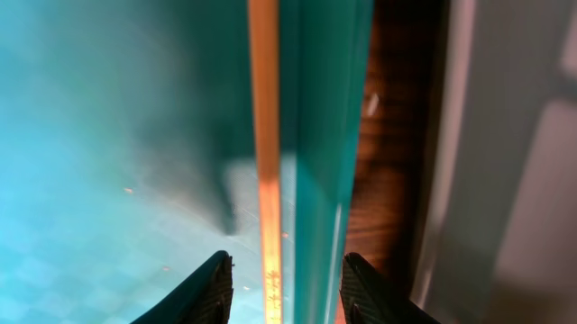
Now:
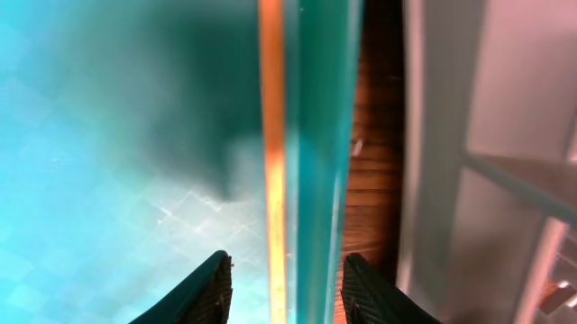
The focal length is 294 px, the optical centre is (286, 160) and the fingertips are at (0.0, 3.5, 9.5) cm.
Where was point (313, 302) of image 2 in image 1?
[312, 304]
